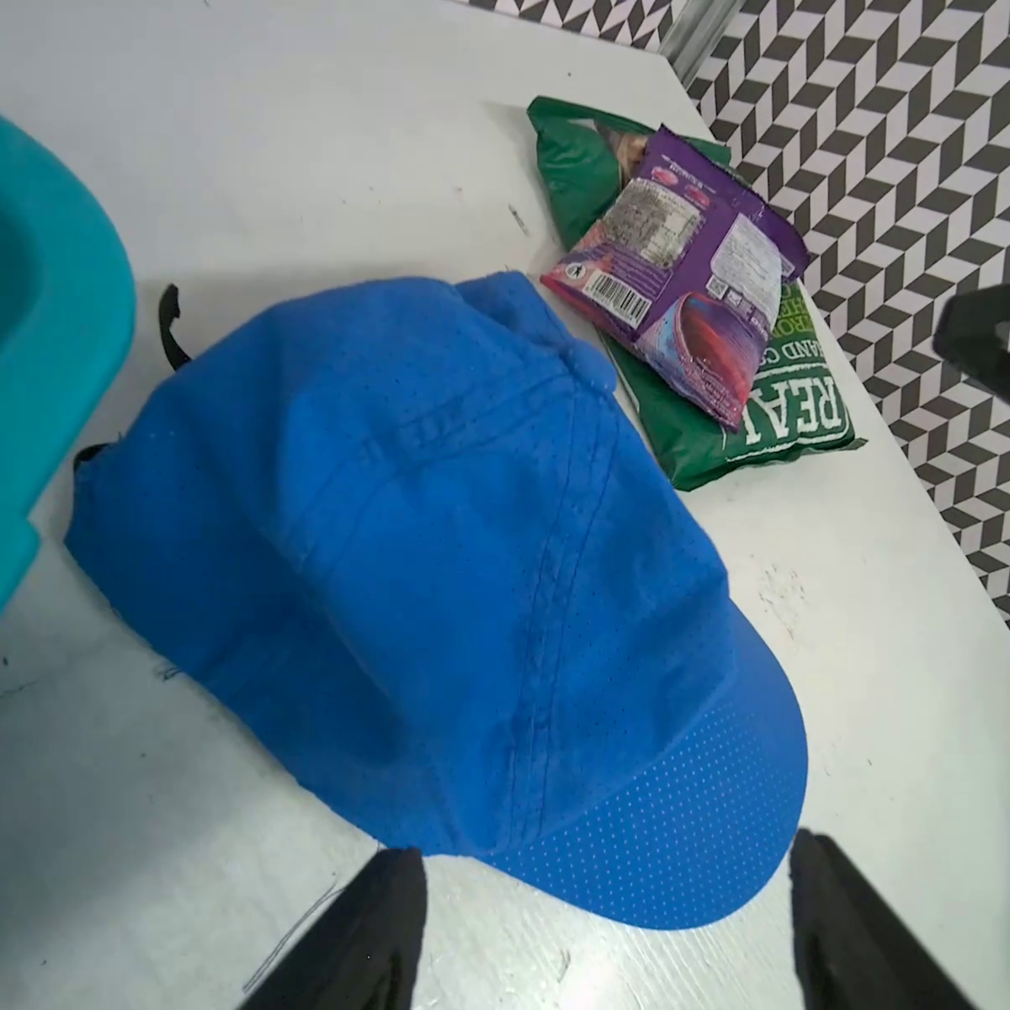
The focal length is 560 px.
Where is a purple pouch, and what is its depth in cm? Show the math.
Pixel: (676, 275)
Endpoints: (608, 208), (769, 334)
Size in pixels = sqrt((769 - 608)**2 + (334 - 208)**2) = 204 px
Actual size ~ 12.1 cm
Depth = focal length * actual size / size in pixels = 560 * 12.1 / 204 = 33.2 cm
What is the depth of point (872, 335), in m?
0.55
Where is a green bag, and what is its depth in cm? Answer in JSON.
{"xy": [800, 422], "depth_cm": 36.2}
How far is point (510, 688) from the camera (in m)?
0.17
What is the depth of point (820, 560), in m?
0.40
